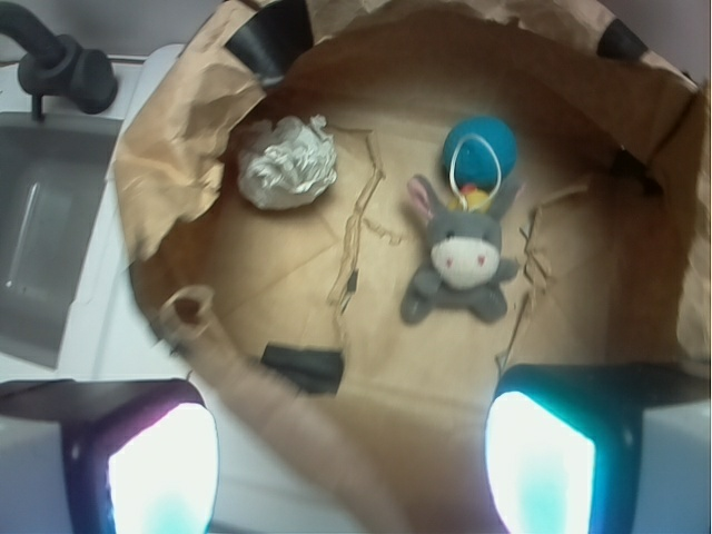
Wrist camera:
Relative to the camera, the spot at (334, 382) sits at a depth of twenty-one centimetres.
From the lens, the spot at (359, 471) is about ten centimetres away.
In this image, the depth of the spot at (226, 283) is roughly twenty-two centimetres.
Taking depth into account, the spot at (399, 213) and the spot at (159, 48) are twenty-two centimetres apart.
